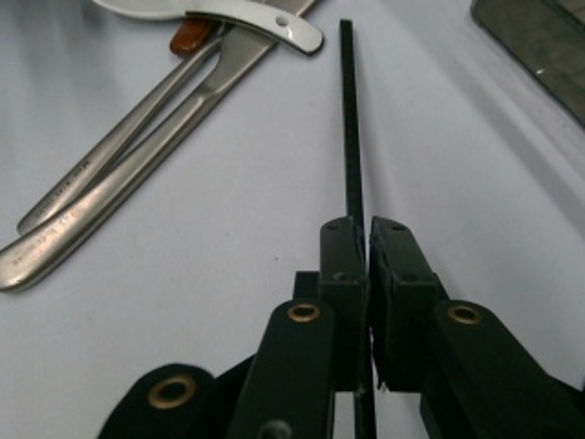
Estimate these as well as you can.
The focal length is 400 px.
How far does the thin black chopstick at pixel column 350, row 117 sit from pixel column 57, row 396? Reply in plain English. -> Taking depth into account, pixel column 57, row 396 and the thin black chopstick at pixel column 350, row 117 are 14.3 centimeters apart.
Distance between pixel column 181, row 24 and pixel column 172, row 331 please
Reply in plain English. -> Measured point to point, pixel column 181, row 24 and pixel column 172, row 331 are 15.0 centimeters apart.
How far does the camera sit from pixel column 57, row 396? Reply in plain English. -> Pixel column 57, row 396 appears at a camera distance of 13.5 centimeters.
Estimate the true distance between pixel column 2, row 48 and pixel column 317, row 339. Reply in plain English. -> Straight-line distance, pixel column 2, row 48 to pixel column 317, row 339: 25.0 centimeters.
Is the gap between the camera and the thin black chopstick at pixel column 350, row 117 smaller than 6 centimeters? -> no
Length of the straight line joining pixel column 2, row 328 and pixel column 573, row 236? Reply in plain English. -> Pixel column 2, row 328 and pixel column 573, row 236 are 20.5 centimeters apart.
Distance of pixel column 2, row 328 from camera < 20 centimeters? -> yes
Could you estimate how far pixel column 172, row 331 is from the camera? Reply in plain English. -> From the lens, pixel column 172, row 331 is about 13.9 centimeters away.
